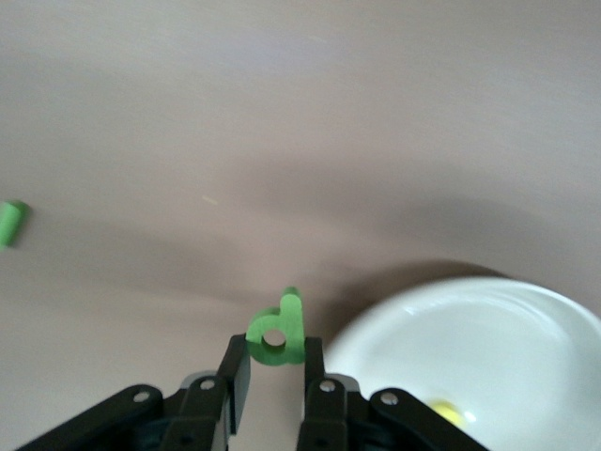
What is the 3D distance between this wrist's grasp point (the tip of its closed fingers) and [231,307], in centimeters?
7.7

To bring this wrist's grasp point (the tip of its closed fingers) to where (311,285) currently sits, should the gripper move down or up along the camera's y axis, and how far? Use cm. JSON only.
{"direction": "up", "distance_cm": 2.4}

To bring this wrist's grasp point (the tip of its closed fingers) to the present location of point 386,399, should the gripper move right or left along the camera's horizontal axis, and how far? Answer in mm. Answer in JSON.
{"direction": "right", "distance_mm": 36}

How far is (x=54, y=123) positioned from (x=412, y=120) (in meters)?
0.195

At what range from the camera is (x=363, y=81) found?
0.625 feet

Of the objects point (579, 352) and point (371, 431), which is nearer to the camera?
point (371, 431)

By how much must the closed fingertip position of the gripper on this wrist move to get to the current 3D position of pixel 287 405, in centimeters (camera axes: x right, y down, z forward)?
(0.0, 6.7, 9.3)

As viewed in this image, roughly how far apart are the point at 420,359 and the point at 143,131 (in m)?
0.219

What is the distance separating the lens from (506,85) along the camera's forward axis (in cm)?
19.1

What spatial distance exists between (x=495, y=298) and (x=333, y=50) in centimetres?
16.9

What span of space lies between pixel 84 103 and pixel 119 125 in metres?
0.021

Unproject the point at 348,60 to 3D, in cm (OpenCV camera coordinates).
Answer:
(2.4, -8.6, 18.8)

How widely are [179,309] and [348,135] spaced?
5.91 inches

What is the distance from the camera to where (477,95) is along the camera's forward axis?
193 mm

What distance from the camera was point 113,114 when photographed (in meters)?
0.195

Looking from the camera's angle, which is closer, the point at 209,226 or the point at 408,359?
the point at 209,226

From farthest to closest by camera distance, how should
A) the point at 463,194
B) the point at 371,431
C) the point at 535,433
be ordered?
the point at 535,433 → the point at 463,194 → the point at 371,431

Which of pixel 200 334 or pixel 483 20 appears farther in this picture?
pixel 200 334

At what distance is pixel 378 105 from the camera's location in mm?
194

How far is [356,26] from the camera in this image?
18.3 cm

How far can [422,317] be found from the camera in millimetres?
225

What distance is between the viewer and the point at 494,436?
0.260 meters

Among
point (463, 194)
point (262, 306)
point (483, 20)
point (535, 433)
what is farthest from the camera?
point (535, 433)

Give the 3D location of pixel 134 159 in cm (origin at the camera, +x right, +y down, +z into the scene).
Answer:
(-9.4, -3.8, 20.3)

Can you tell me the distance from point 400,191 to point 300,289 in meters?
0.085

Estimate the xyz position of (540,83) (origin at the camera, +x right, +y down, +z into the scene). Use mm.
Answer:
(126, -76, 191)

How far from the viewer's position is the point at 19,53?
186 mm
